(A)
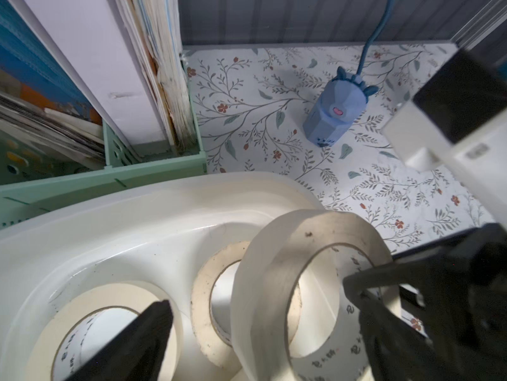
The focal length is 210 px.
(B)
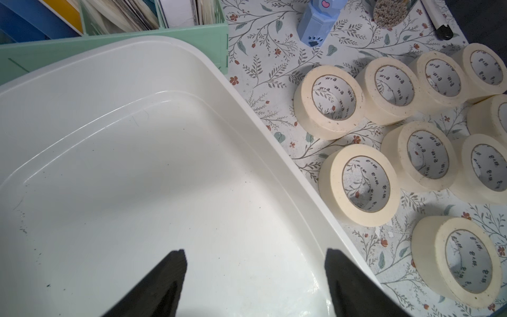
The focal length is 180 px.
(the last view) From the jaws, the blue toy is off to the right as seen in the photo.
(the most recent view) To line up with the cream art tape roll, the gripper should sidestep right.
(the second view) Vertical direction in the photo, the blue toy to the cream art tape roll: down.
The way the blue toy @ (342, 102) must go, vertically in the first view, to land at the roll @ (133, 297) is down.
